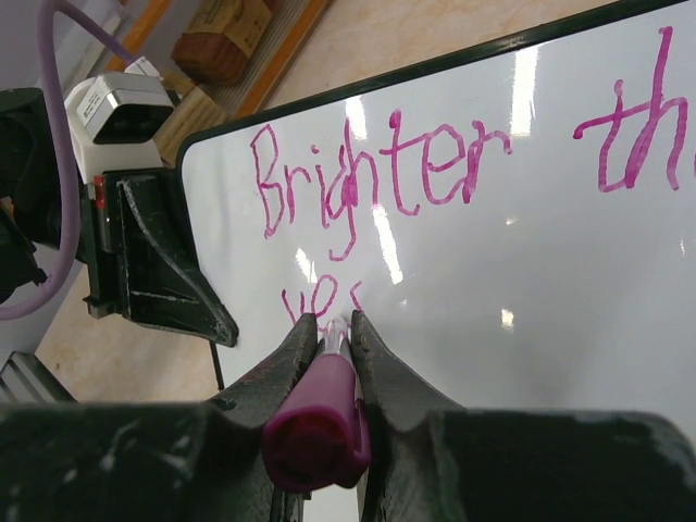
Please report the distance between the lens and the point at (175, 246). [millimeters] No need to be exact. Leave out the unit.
276
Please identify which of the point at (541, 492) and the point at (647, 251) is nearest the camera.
point at (541, 492)
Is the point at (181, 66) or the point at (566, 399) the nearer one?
point at (566, 399)
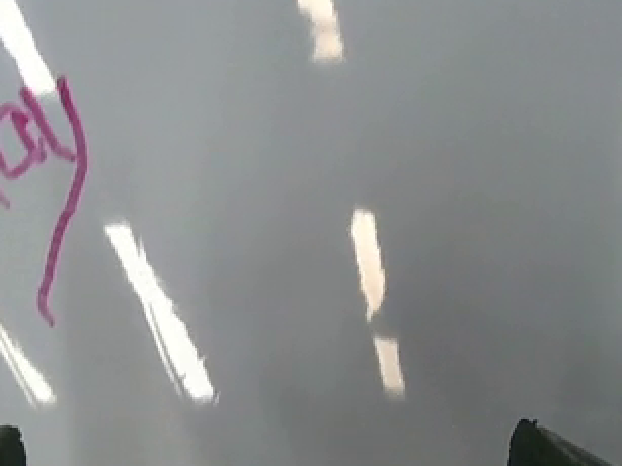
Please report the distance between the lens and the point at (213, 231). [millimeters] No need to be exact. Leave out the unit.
167
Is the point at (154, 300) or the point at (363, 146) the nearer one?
point at (363, 146)
